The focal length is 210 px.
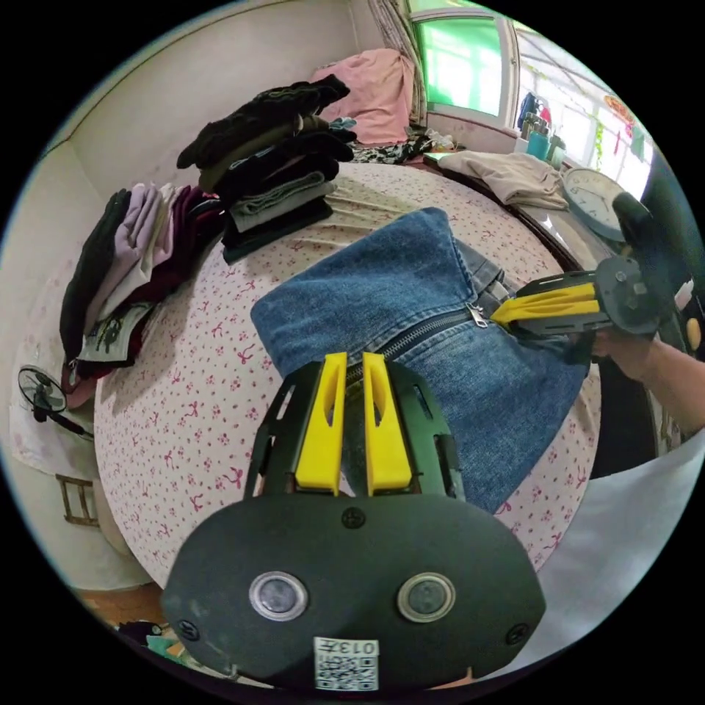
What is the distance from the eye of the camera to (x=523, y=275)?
0.290 metres

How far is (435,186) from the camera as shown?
1.441 ft

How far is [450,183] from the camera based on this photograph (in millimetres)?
448

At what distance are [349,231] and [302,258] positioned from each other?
0.365 ft

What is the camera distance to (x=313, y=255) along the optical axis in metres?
0.360

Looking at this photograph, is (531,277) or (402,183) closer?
(531,277)

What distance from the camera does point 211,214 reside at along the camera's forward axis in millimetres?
407

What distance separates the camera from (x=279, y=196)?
1.109ft

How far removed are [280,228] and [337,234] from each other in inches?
5.19

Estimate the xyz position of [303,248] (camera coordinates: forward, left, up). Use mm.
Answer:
(373, 102, 219)

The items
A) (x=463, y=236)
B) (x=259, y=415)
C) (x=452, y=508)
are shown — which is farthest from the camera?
(x=463, y=236)

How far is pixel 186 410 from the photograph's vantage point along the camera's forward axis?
0.267 m

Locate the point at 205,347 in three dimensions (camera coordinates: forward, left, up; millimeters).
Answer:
(311, 264, 19)

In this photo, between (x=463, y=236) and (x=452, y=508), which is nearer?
(x=452, y=508)

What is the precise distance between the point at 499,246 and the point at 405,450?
0.455m

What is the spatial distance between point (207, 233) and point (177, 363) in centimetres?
40.2

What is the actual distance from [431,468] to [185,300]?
1.818 feet

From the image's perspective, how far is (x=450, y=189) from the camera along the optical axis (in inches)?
16.91

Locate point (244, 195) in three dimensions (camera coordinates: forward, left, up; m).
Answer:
(0.299, 0.219, 0.321)

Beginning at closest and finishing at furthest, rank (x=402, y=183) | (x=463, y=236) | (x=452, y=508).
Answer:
(x=452, y=508) < (x=463, y=236) < (x=402, y=183)

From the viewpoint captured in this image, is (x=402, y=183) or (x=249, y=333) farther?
(x=402, y=183)

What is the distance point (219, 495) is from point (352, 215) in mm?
575

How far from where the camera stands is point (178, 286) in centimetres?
40.7
